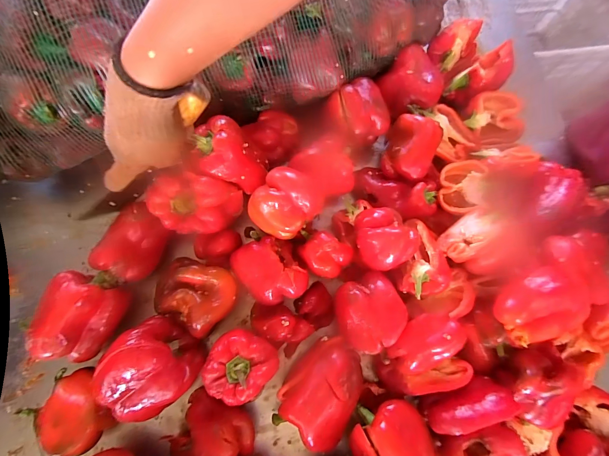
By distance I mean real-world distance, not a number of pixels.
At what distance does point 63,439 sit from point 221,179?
1.198 feet

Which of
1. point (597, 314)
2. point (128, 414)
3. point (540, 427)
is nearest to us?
point (128, 414)

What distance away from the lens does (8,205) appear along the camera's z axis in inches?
20.36

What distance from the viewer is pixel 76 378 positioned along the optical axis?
402mm

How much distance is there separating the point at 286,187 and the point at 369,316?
8.11 inches

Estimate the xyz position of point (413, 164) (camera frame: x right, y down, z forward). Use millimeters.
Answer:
(170, -100, 481)

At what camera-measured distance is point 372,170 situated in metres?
0.535

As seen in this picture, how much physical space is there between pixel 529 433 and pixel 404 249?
0.311m

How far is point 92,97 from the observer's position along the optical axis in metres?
0.399

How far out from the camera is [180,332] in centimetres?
43.8

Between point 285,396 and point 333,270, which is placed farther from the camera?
point 333,270

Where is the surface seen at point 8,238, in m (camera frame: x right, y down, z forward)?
(-0.485, 0.017, 0.504)

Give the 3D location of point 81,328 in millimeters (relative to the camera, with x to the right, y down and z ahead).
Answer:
(-288, 129, 396)

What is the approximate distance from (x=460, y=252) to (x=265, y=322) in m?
0.292

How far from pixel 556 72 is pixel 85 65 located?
116.6cm

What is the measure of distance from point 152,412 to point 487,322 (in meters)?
0.463

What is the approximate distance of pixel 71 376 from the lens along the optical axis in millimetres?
404

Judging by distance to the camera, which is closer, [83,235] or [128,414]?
[128,414]

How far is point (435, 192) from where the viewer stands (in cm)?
47.4

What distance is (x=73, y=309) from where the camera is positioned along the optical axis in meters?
0.390

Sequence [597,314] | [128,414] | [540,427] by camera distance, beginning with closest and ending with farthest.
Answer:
1. [128,414]
2. [540,427]
3. [597,314]

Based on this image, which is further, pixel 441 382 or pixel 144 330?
pixel 441 382

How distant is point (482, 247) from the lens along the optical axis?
1.342ft
